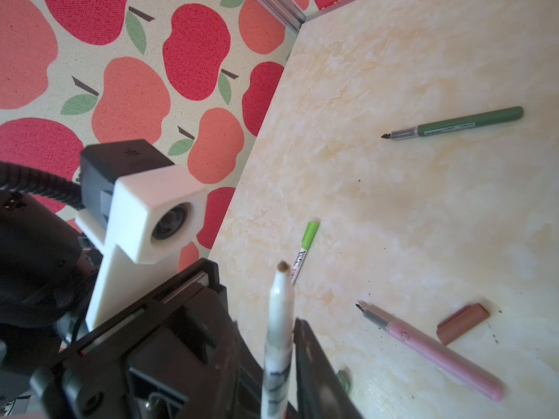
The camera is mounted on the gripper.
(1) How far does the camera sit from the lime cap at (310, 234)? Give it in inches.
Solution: 14.0in
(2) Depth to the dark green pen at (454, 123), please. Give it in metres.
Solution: 0.241m
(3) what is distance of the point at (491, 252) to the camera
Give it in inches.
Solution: 8.2in
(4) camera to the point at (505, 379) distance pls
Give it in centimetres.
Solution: 18.7cm
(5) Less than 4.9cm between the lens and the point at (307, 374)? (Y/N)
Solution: N
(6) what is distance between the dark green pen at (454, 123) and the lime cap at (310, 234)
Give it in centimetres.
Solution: 20.7cm
